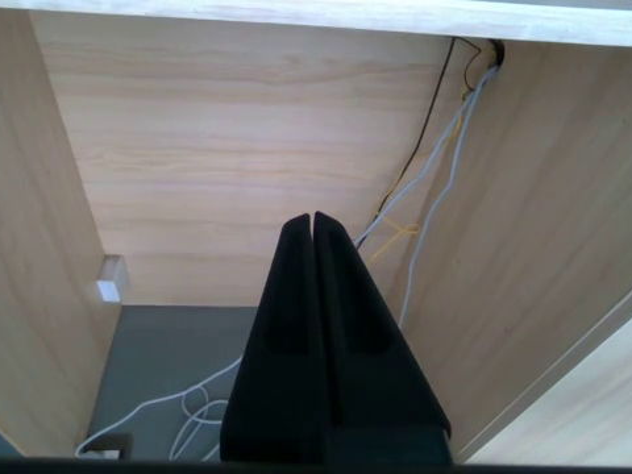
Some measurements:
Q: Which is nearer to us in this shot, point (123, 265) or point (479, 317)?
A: point (479, 317)
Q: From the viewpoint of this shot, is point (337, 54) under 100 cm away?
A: yep
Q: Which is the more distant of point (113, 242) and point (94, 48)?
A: point (113, 242)
